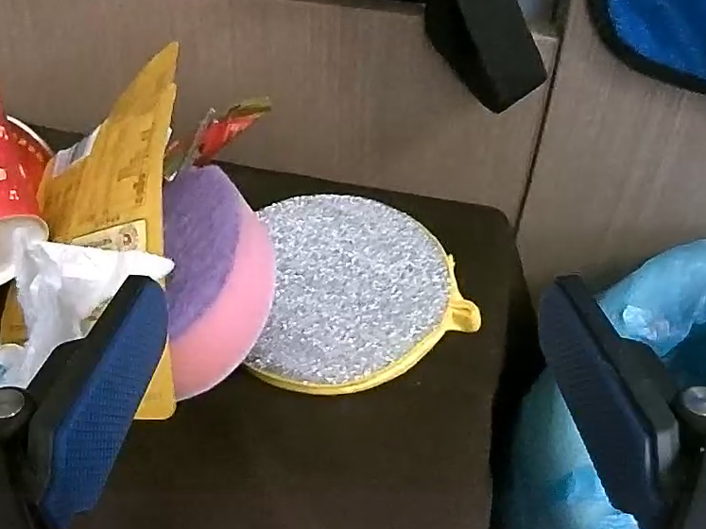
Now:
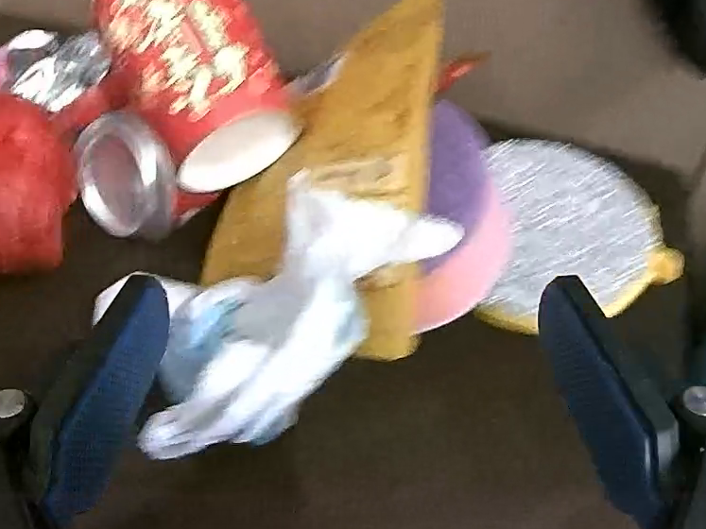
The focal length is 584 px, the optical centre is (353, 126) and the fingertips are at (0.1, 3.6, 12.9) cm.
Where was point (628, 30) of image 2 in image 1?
[418, 71]
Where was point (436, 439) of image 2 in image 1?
[219, 504]
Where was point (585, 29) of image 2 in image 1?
[372, 75]
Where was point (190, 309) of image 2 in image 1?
out of view
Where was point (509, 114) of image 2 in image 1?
[305, 169]
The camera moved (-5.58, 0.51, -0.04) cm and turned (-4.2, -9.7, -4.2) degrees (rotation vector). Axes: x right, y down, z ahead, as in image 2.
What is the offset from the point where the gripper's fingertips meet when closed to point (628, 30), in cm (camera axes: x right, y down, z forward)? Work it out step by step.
Same point in image 1: (418, 71)
Lens distortion: too large to triangulate
Depth by eye ≈ 25.8 cm
Right of the camera ≈ 13.4 cm
Down from the camera ≈ -4.6 cm
From the fingertips = (right, down, depth) - fingertips = (13.4, -4.6, 25.8) - (0.1, 3.6, 12.9) = (13.3, -8.2, 12.9) cm
Would closing now pinch that exact spot? no
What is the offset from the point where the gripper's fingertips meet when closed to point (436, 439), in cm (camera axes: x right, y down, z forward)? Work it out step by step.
Same point in image 1: (219, 504)
Lens distortion: too large to triangulate
Depth by eye ≈ 17.5 cm
Right of the camera ≈ 2.8 cm
Down from the camera ≈ 10.6 cm
From the fingertips = (right, down, depth) - fingertips = (2.8, 10.6, 17.5) - (0.1, 3.6, 12.9) = (2.7, 7.0, 4.6) cm
Would closing now pinch that exact spot? no
